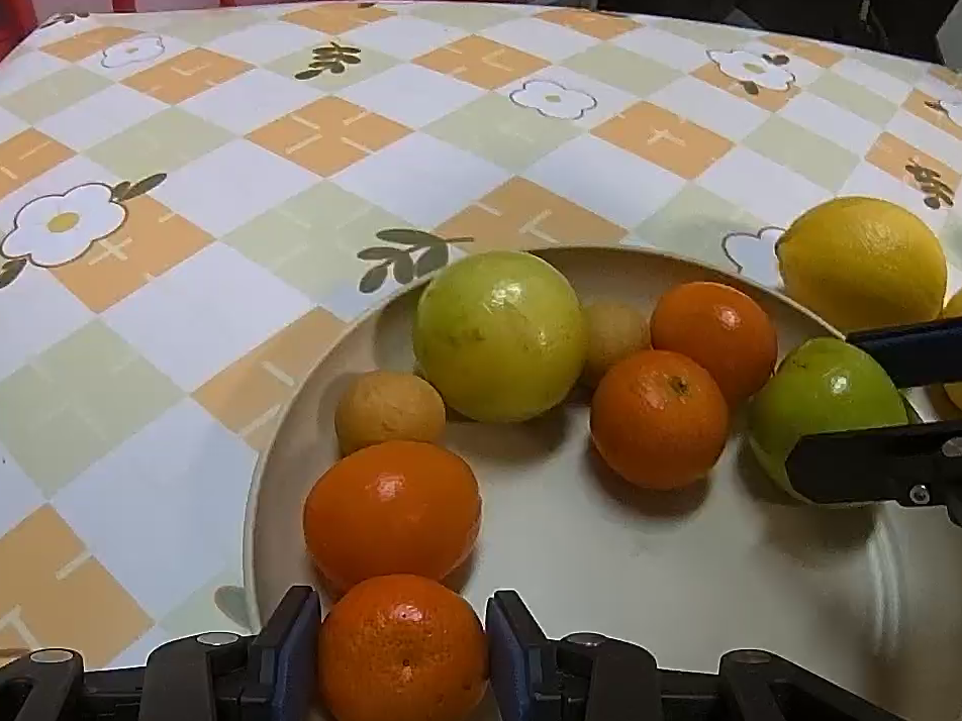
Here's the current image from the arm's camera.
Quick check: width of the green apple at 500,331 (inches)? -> 1.8 in
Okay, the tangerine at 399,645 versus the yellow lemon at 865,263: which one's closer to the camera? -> the tangerine
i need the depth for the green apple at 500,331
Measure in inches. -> 7.5 in
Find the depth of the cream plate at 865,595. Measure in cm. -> 18.3 cm
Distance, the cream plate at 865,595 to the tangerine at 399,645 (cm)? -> 14.1 cm
